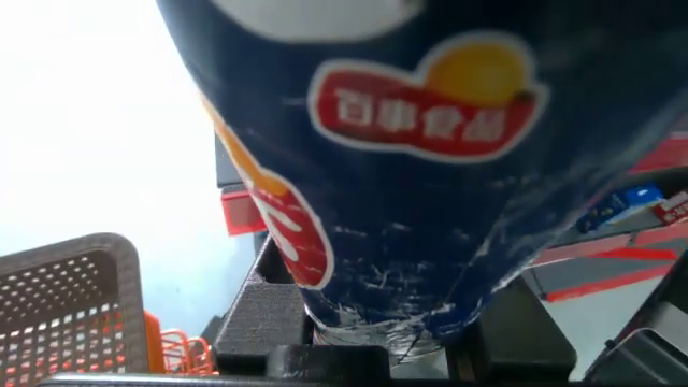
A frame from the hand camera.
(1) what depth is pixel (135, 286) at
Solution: approx. 28.6 cm
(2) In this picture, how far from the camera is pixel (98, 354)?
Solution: approx. 33.0 cm
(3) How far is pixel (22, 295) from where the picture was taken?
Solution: approx. 30.4 cm
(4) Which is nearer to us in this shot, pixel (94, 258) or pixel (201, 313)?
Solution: pixel (94, 258)
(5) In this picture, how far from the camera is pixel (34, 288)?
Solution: approx. 30.3 cm
